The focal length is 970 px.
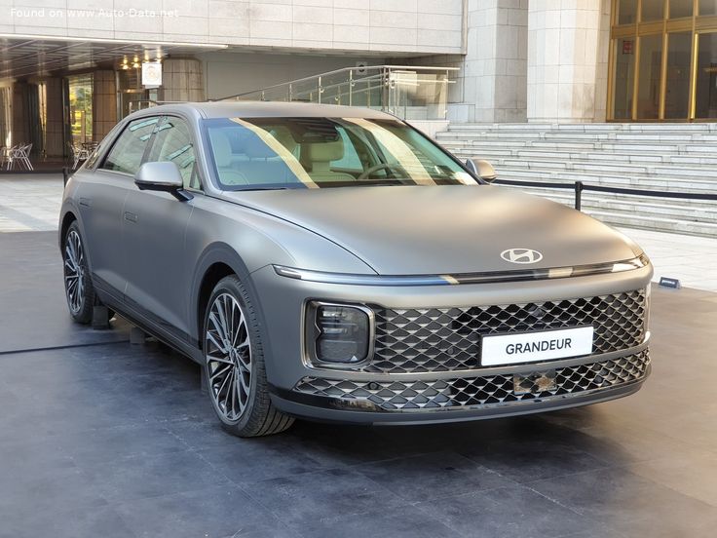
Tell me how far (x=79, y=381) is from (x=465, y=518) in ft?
9.41

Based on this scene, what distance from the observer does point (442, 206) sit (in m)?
4.71

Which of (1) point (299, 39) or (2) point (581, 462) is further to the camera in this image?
(1) point (299, 39)

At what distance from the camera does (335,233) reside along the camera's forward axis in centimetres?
419

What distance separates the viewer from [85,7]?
26031 mm

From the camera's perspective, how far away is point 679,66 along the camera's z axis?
27.7 meters

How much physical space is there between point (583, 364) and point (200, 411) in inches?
80.6

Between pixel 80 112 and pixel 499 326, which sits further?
pixel 80 112

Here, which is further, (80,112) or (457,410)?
(80,112)

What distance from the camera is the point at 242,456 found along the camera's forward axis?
171 inches

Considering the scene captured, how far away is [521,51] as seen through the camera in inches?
1254

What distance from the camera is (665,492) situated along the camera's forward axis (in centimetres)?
397

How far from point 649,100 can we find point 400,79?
8.41 m

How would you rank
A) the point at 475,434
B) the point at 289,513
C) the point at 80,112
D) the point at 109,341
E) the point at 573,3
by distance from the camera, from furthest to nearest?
the point at 80,112, the point at 573,3, the point at 109,341, the point at 475,434, the point at 289,513

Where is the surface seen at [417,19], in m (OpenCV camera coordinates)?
(1.95, -8.28, 32.00)

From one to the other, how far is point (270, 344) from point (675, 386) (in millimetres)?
2711

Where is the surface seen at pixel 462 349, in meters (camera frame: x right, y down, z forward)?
(0.42, 0.33, 3.95)

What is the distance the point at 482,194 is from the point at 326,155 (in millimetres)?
891

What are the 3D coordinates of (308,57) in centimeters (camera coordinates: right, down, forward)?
(-191, -802, 3675)

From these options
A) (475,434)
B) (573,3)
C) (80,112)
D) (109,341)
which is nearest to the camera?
(475,434)

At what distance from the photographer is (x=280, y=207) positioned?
4.57m

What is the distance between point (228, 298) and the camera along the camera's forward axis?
4.54 m

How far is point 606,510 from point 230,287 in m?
1.92
